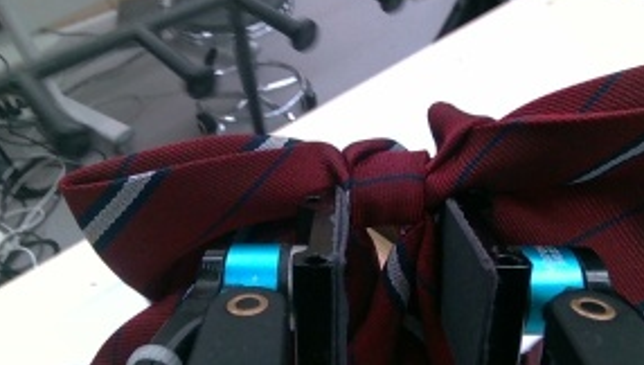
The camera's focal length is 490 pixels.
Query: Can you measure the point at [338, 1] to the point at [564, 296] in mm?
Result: 2263 millimetres.
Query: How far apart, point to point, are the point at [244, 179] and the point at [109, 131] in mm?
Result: 1585 millimetres.
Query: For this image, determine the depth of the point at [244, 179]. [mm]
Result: 89 millimetres.
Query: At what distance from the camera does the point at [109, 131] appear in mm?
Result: 1533 millimetres.
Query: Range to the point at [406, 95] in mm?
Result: 476 millimetres.
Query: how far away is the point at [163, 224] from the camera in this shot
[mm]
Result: 93 millimetres.
